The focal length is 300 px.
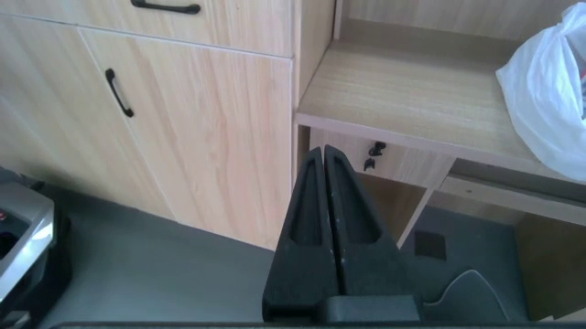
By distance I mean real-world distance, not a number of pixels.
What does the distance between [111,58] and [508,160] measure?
30.64 inches

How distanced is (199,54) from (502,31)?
745 millimetres

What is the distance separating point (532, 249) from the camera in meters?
1.023

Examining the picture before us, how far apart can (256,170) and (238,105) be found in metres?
0.188

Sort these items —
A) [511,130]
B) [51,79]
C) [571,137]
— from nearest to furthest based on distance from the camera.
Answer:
[571,137] < [511,130] < [51,79]

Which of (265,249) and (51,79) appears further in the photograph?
(265,249)

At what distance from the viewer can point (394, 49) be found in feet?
2.404

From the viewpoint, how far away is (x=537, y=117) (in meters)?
0.494

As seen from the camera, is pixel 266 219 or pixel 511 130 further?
pixel 266 219

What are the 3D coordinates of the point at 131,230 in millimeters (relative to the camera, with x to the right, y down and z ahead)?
(-595, 222, 1092)

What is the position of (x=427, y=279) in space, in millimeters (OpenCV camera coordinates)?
(460, 376, 1030)

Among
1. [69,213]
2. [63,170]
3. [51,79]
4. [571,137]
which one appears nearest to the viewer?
[571,137]

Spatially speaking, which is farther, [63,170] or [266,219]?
[63,170]

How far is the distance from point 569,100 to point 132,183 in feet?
3.474

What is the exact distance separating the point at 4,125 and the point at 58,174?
0.694 feet

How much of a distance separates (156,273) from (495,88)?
110.1 cm

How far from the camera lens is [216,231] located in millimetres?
1023

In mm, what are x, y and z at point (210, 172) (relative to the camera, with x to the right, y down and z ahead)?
(-218, 5, 783)

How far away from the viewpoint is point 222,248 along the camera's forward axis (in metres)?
1.061

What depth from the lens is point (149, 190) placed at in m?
0.942

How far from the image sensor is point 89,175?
3.229 ft

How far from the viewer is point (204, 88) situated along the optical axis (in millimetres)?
590

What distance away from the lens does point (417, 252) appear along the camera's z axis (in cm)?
108.6
